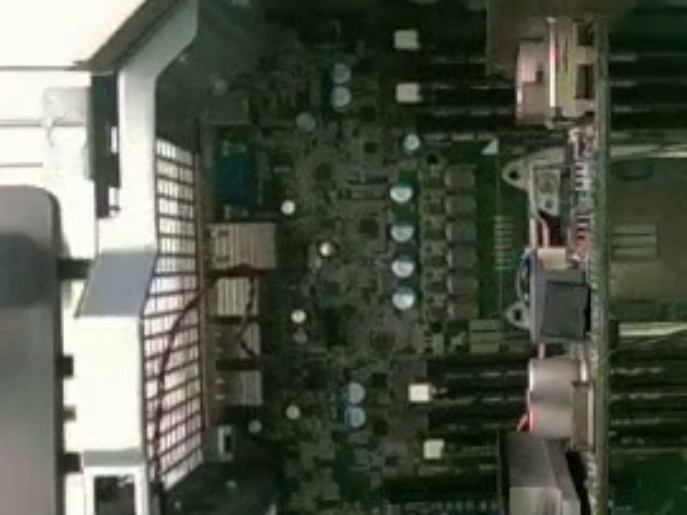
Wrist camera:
- the spot at column 102, row 216 camera distance: 27.3 centimetres
- the spot at column 404, row 16 camera distance: 39.0 centimetres
- the spot at column 269, row 31 camera distance: 40.4 centimetres
